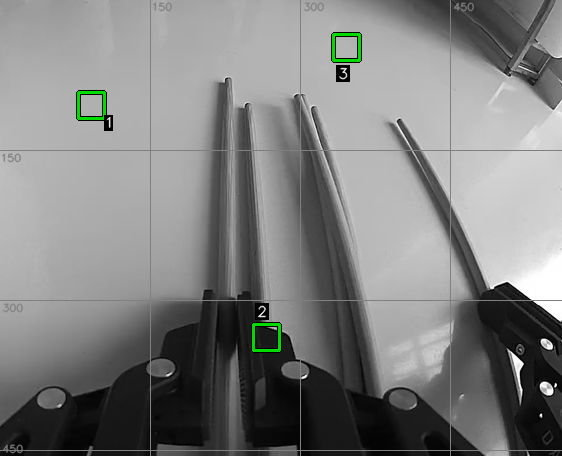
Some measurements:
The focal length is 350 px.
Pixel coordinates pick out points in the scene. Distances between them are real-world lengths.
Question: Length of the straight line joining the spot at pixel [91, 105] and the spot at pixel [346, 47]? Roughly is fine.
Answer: 201 mm

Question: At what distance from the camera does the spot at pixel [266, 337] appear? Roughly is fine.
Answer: 95 mm

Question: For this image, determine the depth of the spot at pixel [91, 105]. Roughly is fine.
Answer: 163 mm

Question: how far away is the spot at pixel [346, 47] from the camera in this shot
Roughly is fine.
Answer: 255 mm

